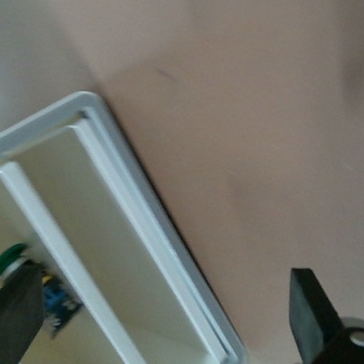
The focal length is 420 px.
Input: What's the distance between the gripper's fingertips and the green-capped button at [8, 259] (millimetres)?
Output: 229
